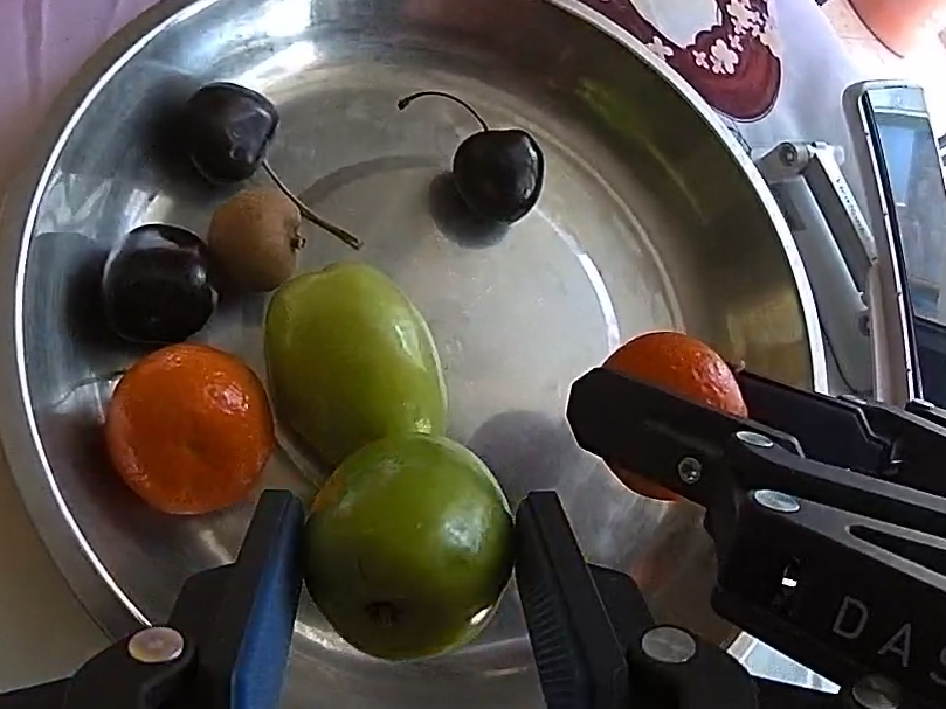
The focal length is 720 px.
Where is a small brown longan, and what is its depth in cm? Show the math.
Location: (254, 236)
Edges: (218, 272), (295, 209)
Apparent span = √((295 − 218)² + (272 − 209)²) = 99 px
True span ≈ 2.4 cm
Depth = focal length × true span ÷ apparent span = 720 × 2.4 ÷ 99 = 17.5 cm
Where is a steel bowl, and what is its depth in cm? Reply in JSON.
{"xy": [699, 134], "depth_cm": 22.2}
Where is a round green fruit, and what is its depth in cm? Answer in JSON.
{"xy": [408, 546], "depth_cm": 10.5}
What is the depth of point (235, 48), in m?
0.190
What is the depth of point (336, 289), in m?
0.158
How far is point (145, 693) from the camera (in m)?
0.069
